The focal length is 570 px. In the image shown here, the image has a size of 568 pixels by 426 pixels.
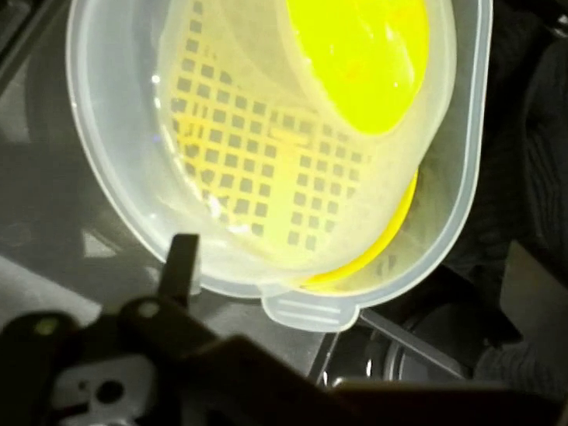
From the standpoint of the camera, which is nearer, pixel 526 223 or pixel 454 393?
pixel 454 393

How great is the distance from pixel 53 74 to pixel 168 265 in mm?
191

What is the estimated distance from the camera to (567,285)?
136 millimetres

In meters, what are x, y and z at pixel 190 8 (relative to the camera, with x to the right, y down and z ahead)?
(-0.035, -0.077, 0.212)

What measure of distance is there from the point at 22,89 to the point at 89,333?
20.3 cm

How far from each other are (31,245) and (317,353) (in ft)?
0.568

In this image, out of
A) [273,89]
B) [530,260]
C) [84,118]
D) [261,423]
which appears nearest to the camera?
[261,423]

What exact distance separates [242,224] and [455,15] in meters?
0.193

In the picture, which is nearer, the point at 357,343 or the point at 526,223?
the point at 526,223

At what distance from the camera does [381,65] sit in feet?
0.779

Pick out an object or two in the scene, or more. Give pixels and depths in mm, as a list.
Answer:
- translucent plastic container (103,98): 196 mm
- pale perforated insert (282,183): 226 mm

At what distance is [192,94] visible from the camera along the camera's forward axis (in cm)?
21.2

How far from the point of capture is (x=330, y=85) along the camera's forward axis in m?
0.219

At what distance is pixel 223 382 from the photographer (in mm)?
87

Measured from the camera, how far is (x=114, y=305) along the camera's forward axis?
0.943 feet

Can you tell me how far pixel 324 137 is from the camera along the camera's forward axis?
0.750 feet

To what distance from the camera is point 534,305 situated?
0.488 ft

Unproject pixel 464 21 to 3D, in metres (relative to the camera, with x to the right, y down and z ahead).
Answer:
(0.100, -0.107, 0.321)
